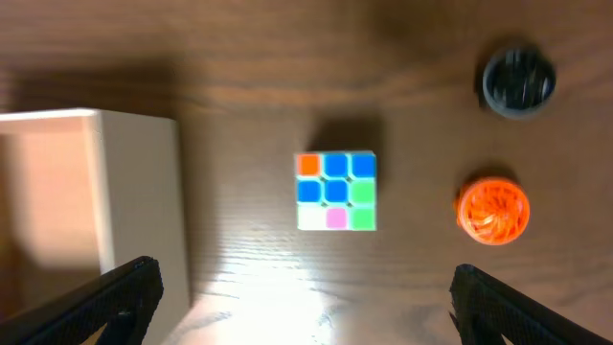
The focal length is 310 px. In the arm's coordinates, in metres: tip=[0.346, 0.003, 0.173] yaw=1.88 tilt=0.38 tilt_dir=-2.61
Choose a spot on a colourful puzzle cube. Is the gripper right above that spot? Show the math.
Colourful puzzle cube: pixel (336, 190)
Where the gripper would land: (320, 209)
Error right in the picture ≈ 0.011 m
Error up in the picture ≈ 0.014 m
Picture right, in the arm's axes = (cos(yaw), sin(yaw)) = (cos(1.88), sin(1.88)) = (-0.304, 0.953)
Picture up, in the arm's axes = (-sin(yaw), cos(yaw)) = (-0.953, -0.304)
Move = error right · picture right + error up · picture up = 0.011 · (-0.304, 0.953) + 0.014 · (-0.953, -0.304) = (-0.017, 0.006) m
New position = tip + move = (0.346, 0.003) + (-0.017, 0.006) = (0.329, 0.009) m
Distance to move = √((-0.017)² + 0.006²) = 0.018 m
Lined up (within 0.02 m)? 0.018 < 0.02, so yes
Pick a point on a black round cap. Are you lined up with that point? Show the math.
Black round cap: pixel (518, 80)
Where the gripper would land: (320, 209)
Error right in the picture ≈ 0.150 m
Error up in the picture ≈ 0.097 m
Picture right, in the arm's axes = (cos(yaw), sin(yaw)) = (cos(1.88), sin(1.88)) = (-0.304, 0.953)
Picture up, in the arm's axes = (-sin(yaw), cos(yaw)) = (-0.953, -0.304)
Move = error right · picture right + error up · picture up = 0.150 · (-0.304, 0.953) + 0.097 · (-0.953, -0.304) = (-0.138, 0.113) m
New position = tip + move = (0.346, 0.003) + (-0.138, 0.113) = (0.208, 0.116) m
Distance to move = √((-0.138)² + 0.113²) = 0.178 m
Lined up (within 0.02 m)? 0.178 ≥ 0.02, so no
